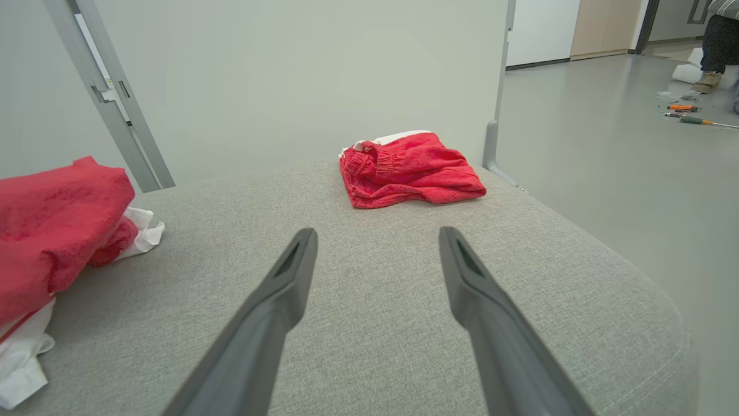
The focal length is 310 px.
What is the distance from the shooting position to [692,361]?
206 millimetres

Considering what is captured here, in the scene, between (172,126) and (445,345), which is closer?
(445,345)

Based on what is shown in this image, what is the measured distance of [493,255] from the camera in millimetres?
283

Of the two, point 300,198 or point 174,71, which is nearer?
point 300,198

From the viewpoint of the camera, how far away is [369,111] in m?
0.844

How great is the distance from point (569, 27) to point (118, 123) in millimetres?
4129

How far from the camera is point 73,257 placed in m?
0.206

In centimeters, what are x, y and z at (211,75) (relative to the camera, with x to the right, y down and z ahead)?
(-35.3, -29.7, 67.5)

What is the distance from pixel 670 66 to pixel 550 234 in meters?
4.537

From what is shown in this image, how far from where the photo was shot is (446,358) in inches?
8.09

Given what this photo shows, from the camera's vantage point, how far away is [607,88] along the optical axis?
2815 millimetres

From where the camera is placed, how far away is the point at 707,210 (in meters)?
1.306

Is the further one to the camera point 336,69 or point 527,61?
point 527,61

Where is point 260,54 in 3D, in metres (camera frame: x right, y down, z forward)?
(-0.248, -0.350, 0.690)

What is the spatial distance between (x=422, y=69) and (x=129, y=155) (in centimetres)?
76.6

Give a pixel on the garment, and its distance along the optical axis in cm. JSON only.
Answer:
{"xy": [38, 225], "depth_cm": 20.4}

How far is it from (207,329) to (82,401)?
0.086 m

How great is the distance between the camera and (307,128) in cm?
80.6
